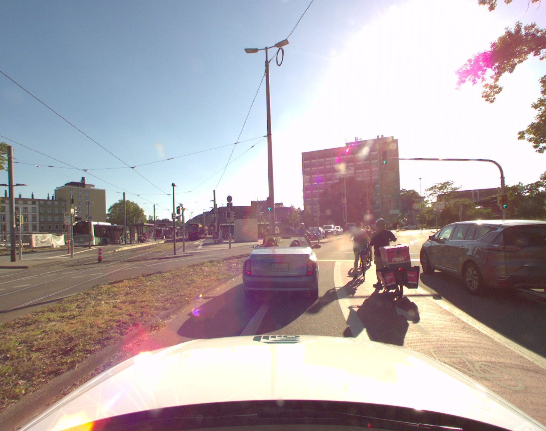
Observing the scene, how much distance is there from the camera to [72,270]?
12879 mm

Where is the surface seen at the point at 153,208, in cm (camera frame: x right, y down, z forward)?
(-2366, -125, 5638)

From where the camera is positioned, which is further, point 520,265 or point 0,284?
point 0,284

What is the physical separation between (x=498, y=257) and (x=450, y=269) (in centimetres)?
189

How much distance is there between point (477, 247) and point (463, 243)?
0.56 m

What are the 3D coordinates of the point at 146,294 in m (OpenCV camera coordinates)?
(-2.81, 1.74, 6.27)

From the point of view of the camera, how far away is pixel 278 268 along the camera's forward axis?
19.4 ft

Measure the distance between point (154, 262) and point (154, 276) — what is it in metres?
7.22

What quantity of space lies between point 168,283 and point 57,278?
6.40 m

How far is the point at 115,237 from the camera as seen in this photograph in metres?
40.8

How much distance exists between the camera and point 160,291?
6492mm

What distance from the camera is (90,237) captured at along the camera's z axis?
3355 centimetres

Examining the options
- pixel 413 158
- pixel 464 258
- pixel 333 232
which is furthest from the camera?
pixel 333 232

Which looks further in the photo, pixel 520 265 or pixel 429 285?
pixel 429 285

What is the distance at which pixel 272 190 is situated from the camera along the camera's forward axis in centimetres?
1673

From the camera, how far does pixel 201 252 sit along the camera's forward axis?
21.2 m

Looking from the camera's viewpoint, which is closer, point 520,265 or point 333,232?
point 520,265

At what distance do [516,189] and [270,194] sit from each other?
296 ft

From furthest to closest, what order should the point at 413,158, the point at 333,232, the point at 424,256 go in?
the point at 333,232
the point at 413,158
the point at 424,256

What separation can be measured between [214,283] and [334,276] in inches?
144

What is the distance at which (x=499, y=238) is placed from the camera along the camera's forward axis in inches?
228

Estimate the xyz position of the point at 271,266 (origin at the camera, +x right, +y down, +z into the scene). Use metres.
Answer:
(-0.04, 1.06, 5.91)

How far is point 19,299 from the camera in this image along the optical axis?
280 inches
